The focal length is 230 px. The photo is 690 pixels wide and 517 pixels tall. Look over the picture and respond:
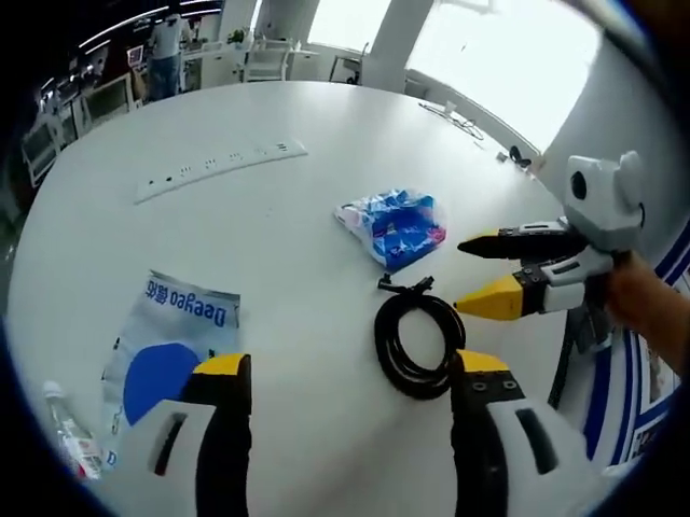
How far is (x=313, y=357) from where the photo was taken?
176 millimetres

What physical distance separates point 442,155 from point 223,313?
62.3 cm

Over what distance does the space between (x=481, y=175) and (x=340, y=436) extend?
28.22 inches

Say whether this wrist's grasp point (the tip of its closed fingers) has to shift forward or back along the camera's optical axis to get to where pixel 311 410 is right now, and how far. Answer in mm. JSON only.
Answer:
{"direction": "forward", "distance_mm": 23}

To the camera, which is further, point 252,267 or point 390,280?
point 390,280

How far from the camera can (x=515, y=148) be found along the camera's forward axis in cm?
104.2

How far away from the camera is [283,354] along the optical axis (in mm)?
169

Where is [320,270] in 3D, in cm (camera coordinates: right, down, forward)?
(-3.1, 1.5, 22.9)

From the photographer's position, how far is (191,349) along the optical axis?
5.42 inches

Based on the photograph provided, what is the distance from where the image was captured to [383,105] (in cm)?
74.0

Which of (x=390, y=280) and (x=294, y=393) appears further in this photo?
(x=390, y=280)

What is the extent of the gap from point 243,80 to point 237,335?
283.1 centimetres

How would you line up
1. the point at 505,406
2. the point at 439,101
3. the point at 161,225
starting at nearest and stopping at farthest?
the point at 505,406
the point at 161,225
the point at 439,101

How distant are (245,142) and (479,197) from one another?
20.03 inches

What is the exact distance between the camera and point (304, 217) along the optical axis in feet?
0.87

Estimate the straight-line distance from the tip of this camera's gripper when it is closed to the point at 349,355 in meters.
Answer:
0.07

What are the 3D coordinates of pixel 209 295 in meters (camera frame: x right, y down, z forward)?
(-0.113, 0.031, 0.155)

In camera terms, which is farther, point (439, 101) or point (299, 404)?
point (439, 101)

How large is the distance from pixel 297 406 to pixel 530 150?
229.9 centimetres

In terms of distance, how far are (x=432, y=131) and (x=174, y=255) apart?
828 millimetres

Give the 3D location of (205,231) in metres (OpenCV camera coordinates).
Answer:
(-0.162, -0.028, 0.214)

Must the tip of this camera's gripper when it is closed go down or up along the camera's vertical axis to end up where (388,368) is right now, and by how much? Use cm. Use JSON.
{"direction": "down", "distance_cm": 4.8}

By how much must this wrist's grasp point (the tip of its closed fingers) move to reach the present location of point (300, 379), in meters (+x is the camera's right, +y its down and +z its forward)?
(-0.039, 0.049, 0.036)

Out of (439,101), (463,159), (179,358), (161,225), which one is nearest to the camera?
(179,358)

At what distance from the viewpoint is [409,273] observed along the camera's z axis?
0.853ft

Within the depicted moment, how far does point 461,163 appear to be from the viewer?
0.58 m

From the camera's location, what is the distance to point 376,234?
253mm
